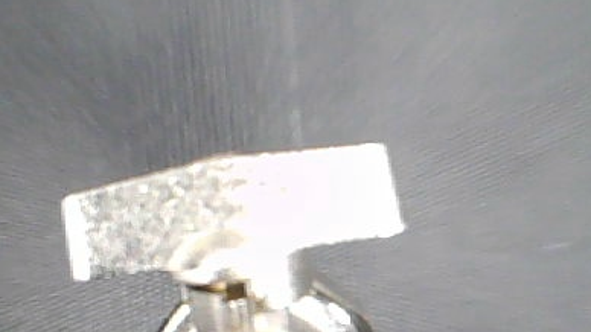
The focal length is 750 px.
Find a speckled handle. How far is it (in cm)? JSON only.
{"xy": [233, 213], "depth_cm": 10.2}
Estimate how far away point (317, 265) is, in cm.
21.7
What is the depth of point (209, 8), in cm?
20.6
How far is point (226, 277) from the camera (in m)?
0.104
